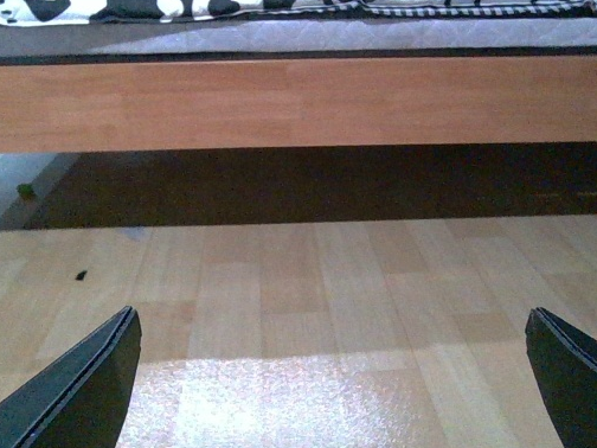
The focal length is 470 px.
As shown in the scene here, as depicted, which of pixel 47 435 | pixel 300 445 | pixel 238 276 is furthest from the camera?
pixel 238 276

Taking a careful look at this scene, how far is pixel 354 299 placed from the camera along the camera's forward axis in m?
0.92

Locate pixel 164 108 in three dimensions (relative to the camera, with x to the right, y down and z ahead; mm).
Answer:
(-239, -205, 830)

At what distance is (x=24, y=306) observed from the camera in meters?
0.89

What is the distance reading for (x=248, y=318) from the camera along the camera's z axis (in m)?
0.87

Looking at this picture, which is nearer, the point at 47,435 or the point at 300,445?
the point at 47,435

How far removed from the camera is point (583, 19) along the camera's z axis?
83.7 cm

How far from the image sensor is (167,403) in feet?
2.32

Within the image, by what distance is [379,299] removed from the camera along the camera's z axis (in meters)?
0.92

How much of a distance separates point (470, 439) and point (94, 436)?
68.7 centimetres

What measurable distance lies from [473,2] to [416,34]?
0.418 feet

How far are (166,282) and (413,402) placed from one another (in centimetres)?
52.5

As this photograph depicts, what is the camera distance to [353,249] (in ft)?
3.46

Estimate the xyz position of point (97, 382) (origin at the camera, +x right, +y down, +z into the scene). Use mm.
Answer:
(-35, 28, 82)

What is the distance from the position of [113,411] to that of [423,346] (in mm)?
790

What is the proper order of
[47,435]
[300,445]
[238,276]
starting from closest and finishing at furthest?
[47,435]
[300,445]
[238,276]

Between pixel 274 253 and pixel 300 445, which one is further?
pixel 274 253

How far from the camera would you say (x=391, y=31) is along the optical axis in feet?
2.70

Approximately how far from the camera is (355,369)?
2.544ft

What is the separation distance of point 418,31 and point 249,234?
0.56m

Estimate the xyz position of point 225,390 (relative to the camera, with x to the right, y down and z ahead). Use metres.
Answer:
(-0.114, 0.259, 0.734)

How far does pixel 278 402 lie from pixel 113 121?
558 millimetres

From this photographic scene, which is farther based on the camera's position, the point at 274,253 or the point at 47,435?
the point at 274,253
